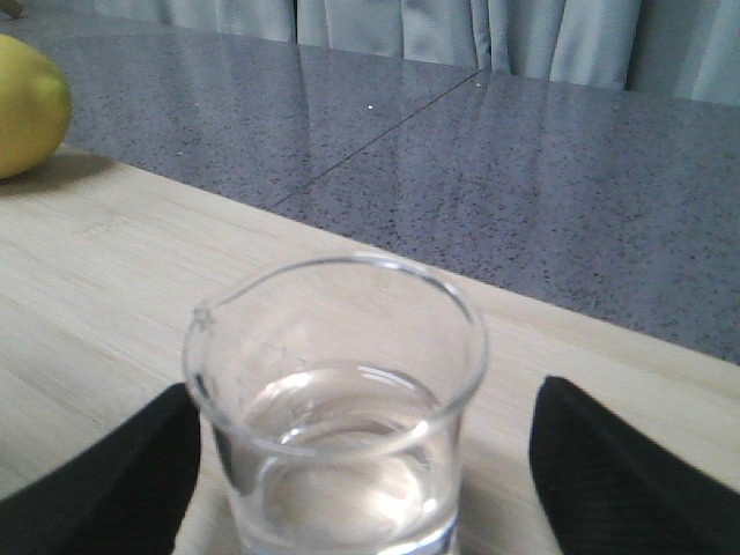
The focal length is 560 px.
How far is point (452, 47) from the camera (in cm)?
50.9
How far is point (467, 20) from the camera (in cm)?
48.9
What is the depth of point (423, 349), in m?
0.113
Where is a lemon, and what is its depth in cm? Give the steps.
Location: (29, 104)
Opposite edges: (36, 50), (36, 165)
Apparent size = 165 − 50 = 115 px
True size ≈ 5.1 cm
Distance = focal length × true size ÷ apparent size = 560 × 5.1 ÷ 115 = 24.8 cm
